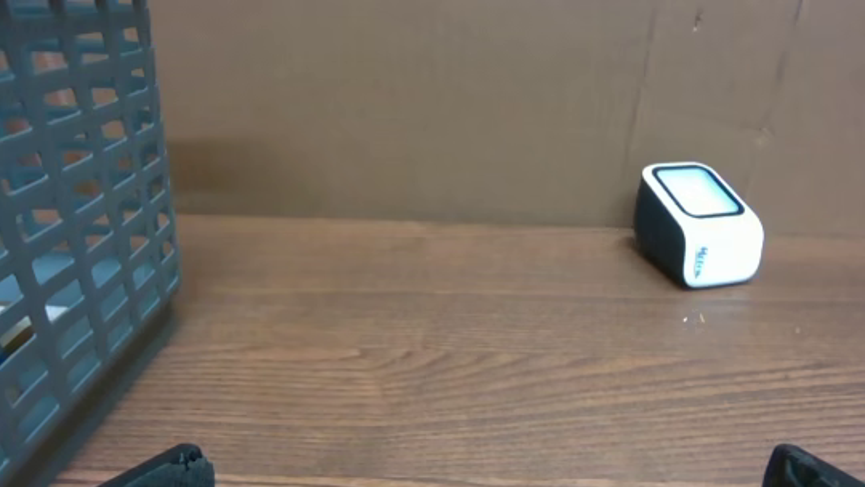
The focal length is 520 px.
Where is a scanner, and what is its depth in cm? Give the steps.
Location: (700, 225)
Edges: (635, 225), (761, 225)
Span in the image = 761 - 635 = 126 px
True span ≈ 12.1 cm
Distance from the camera = focal length * true span / span in the image = 520 * 12.1 / 126 = 49.9 cm
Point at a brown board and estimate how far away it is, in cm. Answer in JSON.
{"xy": [414, 111], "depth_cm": 56.7}
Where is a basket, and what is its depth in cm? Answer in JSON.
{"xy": [61, 241], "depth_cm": 27.5}
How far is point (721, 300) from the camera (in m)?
0.487
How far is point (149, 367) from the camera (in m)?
0.373
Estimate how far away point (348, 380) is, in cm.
37.1
